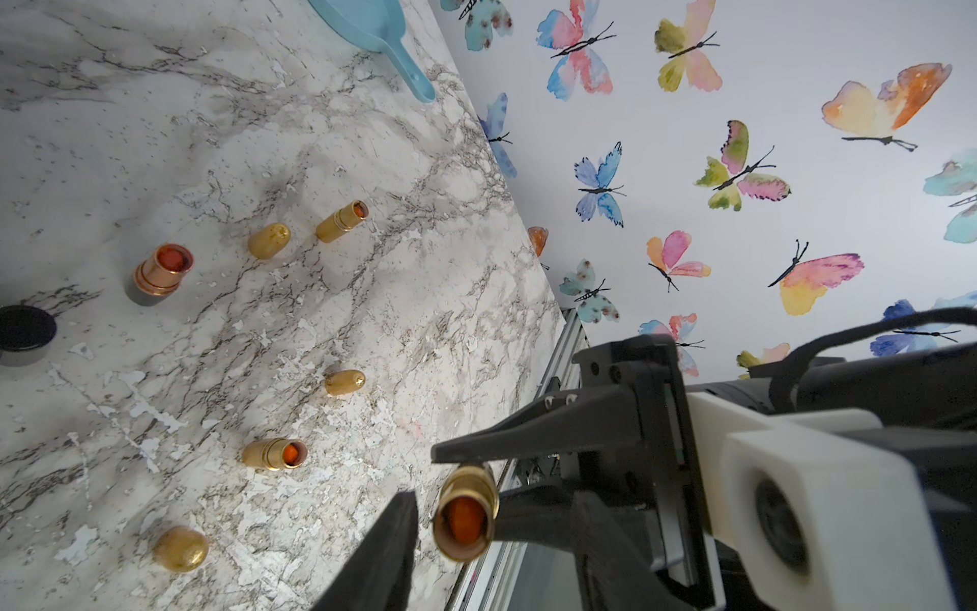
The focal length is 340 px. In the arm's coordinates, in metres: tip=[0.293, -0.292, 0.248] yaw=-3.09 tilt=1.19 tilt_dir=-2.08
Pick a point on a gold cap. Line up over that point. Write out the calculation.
Gold cap: pixel (269, 240)
Spot straight below the gripper: (209, 493)
Gap right in the picture: about -0.018 m, after correcting for the viewing angle (in raw pixels, the point is right of the landing spot)
Gap up in the picture: about 0.161 m
Picture right, in the arm's axes = (cos(yaw), sin(yaw)) = (cos(-3.09), sin(-3.09)) = (-0.999, -0.052)
Picture up, in the arm's axes = (-sin(yaw), cos(yaw)) = (0.052, -0.999)
Move = gap right * picture right + gap up * picture up = -0.018 * (-0.999, -0.052) + 0.161 * (0.052, -0.999) = (0.026, -0.160) m
Goal = tip + move = (0.293, -0.292) + (0.026, -0.160) = (0.319, -0.452) m
Distance to move = sqrt(0.026^2 + (-0.160)^2) = 0.162 m
Lined up before the move (within 0.02 m)? 0.162 >= 0.02, so no
